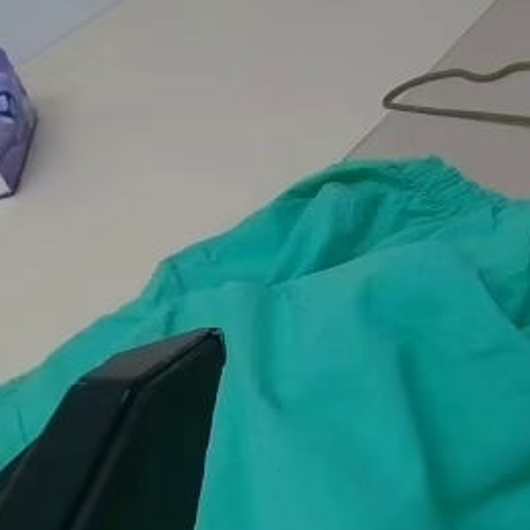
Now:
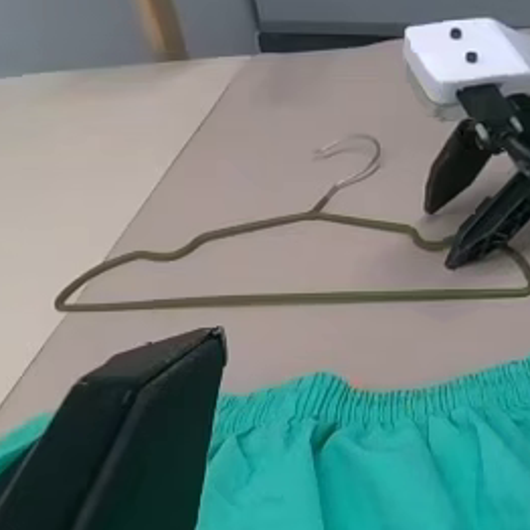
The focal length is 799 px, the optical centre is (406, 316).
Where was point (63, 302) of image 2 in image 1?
[390, 101]
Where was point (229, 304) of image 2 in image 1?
[529, 125]
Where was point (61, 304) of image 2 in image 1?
[388, 102]
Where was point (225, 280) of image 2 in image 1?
[529, 104]
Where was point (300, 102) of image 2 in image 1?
out of view
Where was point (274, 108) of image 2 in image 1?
out of view
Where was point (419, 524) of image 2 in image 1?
out of view
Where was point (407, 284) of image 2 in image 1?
out of view
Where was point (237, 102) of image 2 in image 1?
out of view
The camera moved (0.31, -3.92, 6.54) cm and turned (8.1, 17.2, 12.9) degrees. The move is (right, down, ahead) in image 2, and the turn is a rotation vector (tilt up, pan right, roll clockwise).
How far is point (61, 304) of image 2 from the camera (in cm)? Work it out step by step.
Match in image 1: (388, 102)
Lens distortion: small
Without the rotation = (388, 102) rotated by (-8.1, -17.2, -12.9) degrees = (107, 247)
Disparity in y = 247 - 304 = -57 px
Pixels from centre = 247 - 316 = -69 px
Depth = (focal length * move down - pixels from centre * move ahead) / disparity = (799 * (-3.92) - (-69) * 6.54) / (-57) = (-3132.08 - (-451.26)) / (-57) = -2680.82 / (-57) = 47.0 cm
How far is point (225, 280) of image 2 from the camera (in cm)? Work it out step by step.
Match in image 1: (529, 104)
Lens distortion: small
Without the rotation = (529, 104) rotated by (-8.1, -17.2, -12.9) degrees = (252, 225)
Disparity in y = 225 - 280 = -55 px
Pixels from centre = 225 - 316 = -91 px
Depth = (focal length * move down - pixels from centre * move ahead) / disparity = (799 * (-3.92) - (-91) * 6.54) / (-55) = (-3132.08 - (-595.14)) / (-55) = -2536.94 / (-55) = 46.1 cm
